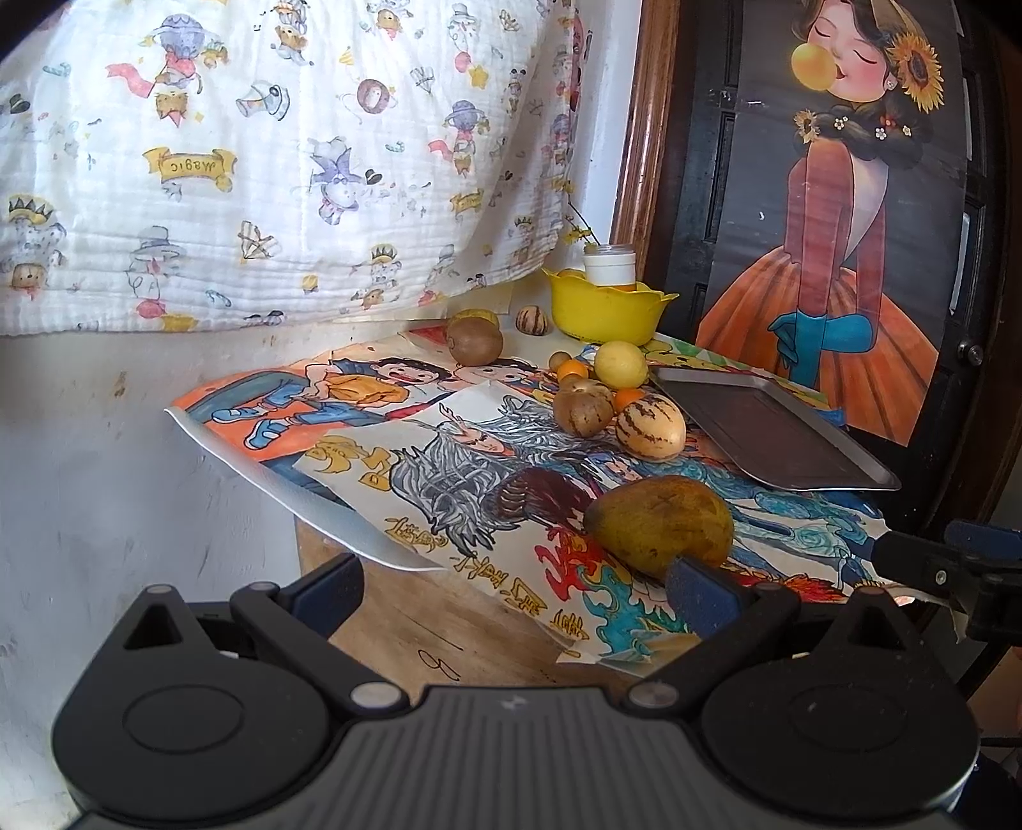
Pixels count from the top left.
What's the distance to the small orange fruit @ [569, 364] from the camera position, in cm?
48.1 cm
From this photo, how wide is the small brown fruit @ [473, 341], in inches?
2.5 in
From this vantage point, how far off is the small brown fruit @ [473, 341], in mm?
503 mm
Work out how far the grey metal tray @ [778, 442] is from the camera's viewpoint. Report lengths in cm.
44.0 cm
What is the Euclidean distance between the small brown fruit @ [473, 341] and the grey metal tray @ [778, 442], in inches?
13.5 in
